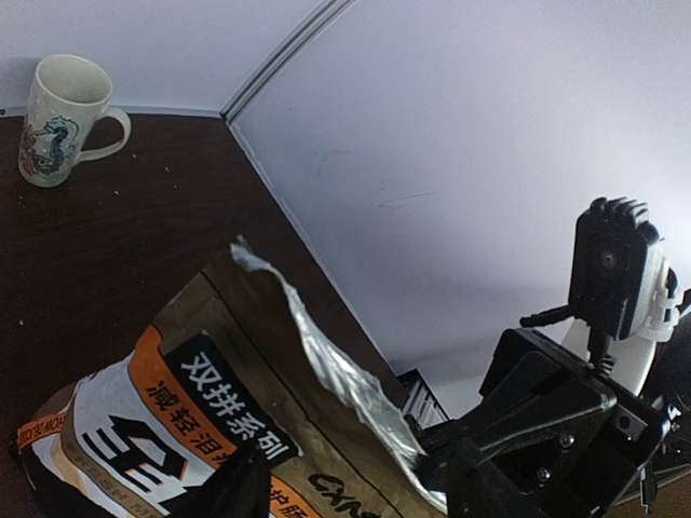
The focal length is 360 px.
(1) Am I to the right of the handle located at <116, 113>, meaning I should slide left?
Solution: yes
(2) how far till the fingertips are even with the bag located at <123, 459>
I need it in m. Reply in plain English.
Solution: To be level with the bag located at <123, 459>, the gripper must still advance 0.019 meters.
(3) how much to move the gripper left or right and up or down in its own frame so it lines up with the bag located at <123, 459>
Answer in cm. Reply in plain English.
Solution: The sideways and vertical offset from the gripper's axis to the bag located at <123, 459> is 11.0 centimeters left and 4.8 centimeters down.
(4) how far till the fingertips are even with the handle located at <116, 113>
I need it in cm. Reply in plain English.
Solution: The handle located at <116, 113> lies ahead of the gripper tips, along the gripper axis, by 29.0 centimeters.
